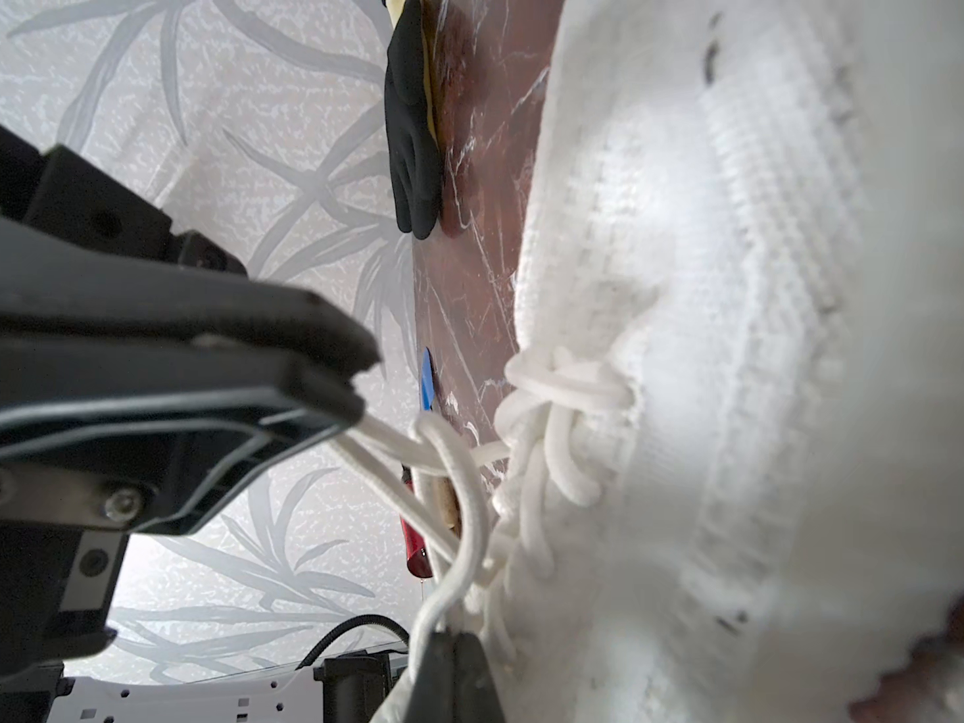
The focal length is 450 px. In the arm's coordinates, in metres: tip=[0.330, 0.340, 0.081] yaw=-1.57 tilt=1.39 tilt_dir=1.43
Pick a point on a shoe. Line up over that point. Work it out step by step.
Shoe: pixel (803, 319)
Spot straight below the gripper: (509, 640)
Error right in the image: about 0.025 m
Error up in the image: about 0.069 m
Image right, in the arm's axes = (cos(yaw), sin(yaw)) = (cos(-1.57), sin(-1.57)) = (0.001, -1.000)
Image up, in the arm's axes = (-sin(yaw), cos(yaw)) = (1.000, 0.001)
Move = error right * image right + error up * image up = 0.025 * (0.001, -1.000) + 0.069 * (1.000, 0.001) = (0.069, -0.025) m
Goal = tip + move = (0.330, 0.340) + (0.069, -0.025) = (0.399, 0.315) m
Distance to move = sqrt(0.069^2 + (-0.025)^2) = 0.073 m
Lined up before moving (within 0.02 m)? 0.073 >= 0.02, so no
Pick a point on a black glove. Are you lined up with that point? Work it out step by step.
Black glove: pixel (408, 113)
Spot straight below the gripper: (509, 640)
Error right in the image: about -0.334 m
Error up in the image: about 0.165 m
Image right, in the arm's axes = (cos(yaw), sin(yaw)) = (cos(-1.57), sin(-1.57)) = (0.001, -1.000)
Image up, in the arm's axes = (-sin(yaw), cos(yaw)) = (1.000, 0.001)
Move = error right * image right + error up * image up = -0.334 * (0.001, -1.000) + 0.165 * (1.000, 0.001) = (0.165, 0.334) m
Goal = tip + move = (0.330, 0.340) + (0.165, 0.334) = (0.495, 0.674) m
Distance to move = sqrt(0.165^2 + 0.334^2) = 0.373 m
Lined up (within 0.02 m)? 0.373 >= 0.02, so no
